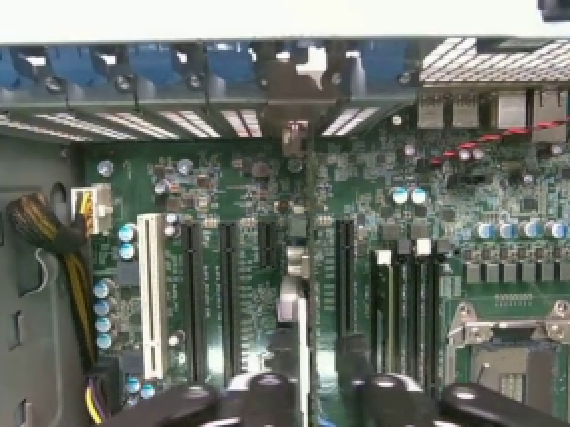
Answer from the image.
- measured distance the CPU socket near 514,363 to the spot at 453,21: 22.1 cm
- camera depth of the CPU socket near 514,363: 24.6 cm
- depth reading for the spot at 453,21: 9.0 cm
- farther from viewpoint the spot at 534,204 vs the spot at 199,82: the spot at 534,204
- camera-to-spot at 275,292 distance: 24.2 cm
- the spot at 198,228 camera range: 23.8 cm
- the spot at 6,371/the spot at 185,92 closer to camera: the spot at 185,92
